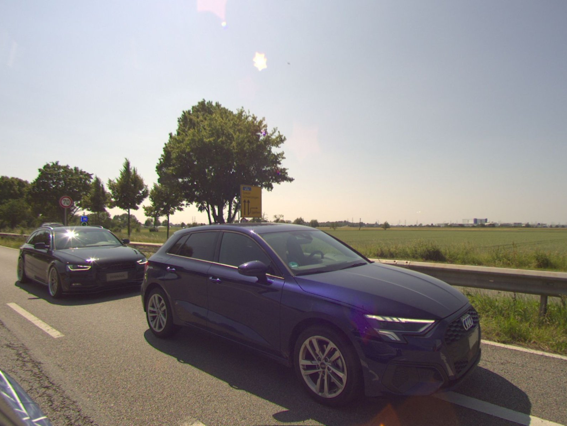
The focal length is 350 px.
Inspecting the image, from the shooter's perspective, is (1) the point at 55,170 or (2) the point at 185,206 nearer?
(2) the point at 185,206

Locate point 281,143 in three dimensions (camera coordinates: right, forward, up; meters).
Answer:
(-0.22, 29.84, 5.64)

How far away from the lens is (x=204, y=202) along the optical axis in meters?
30.8

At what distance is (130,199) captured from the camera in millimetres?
47242

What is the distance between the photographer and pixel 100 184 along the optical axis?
55.7 metres

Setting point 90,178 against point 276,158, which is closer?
point 276,158

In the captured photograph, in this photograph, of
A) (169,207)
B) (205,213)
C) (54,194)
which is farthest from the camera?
(54,194)

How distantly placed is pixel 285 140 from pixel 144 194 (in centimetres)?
2719

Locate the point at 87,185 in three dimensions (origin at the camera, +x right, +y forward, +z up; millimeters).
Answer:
(-33033, 60118, 4566)

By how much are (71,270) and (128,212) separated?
45.0m

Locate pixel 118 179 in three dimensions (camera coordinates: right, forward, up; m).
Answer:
(-21.76, 46.99, 4.28)

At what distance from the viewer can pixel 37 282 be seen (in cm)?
787

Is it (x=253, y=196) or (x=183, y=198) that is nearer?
(x=253, y=196)

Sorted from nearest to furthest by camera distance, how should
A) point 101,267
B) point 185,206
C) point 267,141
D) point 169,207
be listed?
point 101,267, point 267,141, point 185,206, point 169,207

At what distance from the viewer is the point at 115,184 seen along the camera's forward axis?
160 feet

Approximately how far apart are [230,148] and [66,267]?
1953cm

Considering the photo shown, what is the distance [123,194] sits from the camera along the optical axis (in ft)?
155

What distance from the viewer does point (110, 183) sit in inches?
1894

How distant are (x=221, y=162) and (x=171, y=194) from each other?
12.2 metres

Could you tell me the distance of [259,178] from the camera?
1092 inches

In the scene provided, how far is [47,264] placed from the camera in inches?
293

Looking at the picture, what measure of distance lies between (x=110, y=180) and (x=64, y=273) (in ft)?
151

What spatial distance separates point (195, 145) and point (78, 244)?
17.9 metres
